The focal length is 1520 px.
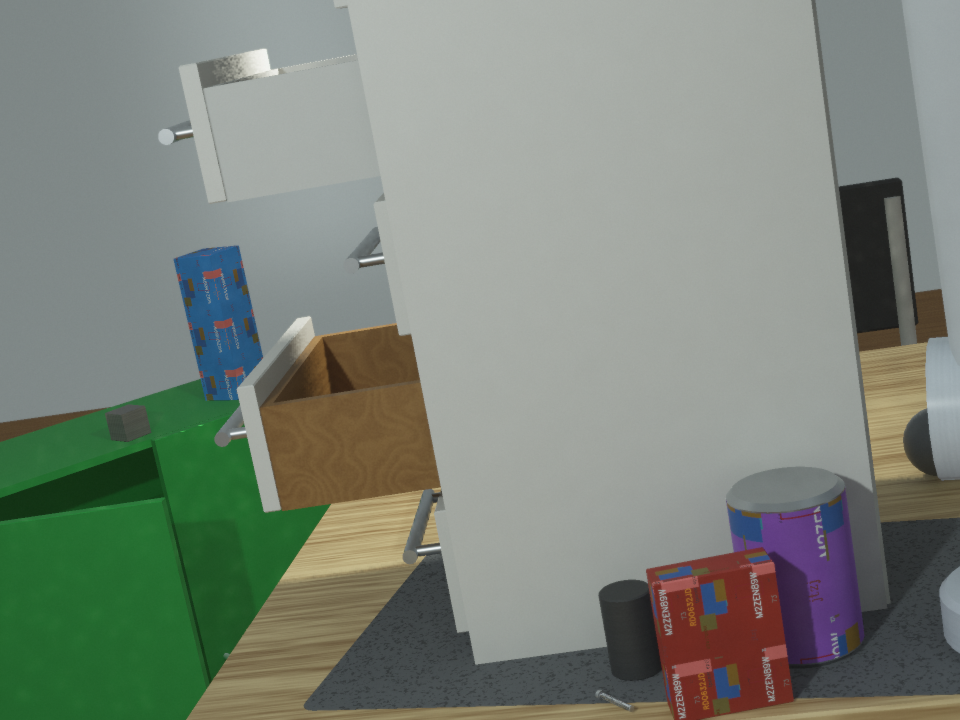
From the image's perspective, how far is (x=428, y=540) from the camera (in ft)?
4.261

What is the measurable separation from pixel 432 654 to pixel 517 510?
13.5cm

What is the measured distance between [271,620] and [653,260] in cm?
44.2

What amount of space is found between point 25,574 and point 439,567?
0.760 meters

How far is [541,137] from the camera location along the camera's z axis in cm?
94.8

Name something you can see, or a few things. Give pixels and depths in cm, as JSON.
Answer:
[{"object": "cylinder", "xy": [630, 630], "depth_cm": 96.1}, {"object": "bolt", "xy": [613, 700], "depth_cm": 94.0}]

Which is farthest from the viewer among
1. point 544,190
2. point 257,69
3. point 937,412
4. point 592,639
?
point 257,69

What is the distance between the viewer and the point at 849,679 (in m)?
0.921

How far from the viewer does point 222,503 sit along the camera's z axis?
2108 millimetres

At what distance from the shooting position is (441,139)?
95.2 centimetres

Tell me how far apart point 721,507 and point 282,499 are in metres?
0.298

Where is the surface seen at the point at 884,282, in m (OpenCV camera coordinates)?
(0.715, -0.137, 2.679)

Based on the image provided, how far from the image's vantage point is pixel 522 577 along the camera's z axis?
1020 millimetres

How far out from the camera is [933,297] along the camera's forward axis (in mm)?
5313

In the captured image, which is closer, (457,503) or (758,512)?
(758,512)

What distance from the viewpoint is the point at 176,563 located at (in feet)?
5.814

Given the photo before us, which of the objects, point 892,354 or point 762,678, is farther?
point 892,354

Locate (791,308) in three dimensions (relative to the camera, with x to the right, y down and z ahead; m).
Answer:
(0.198, -0.033, 0.963)
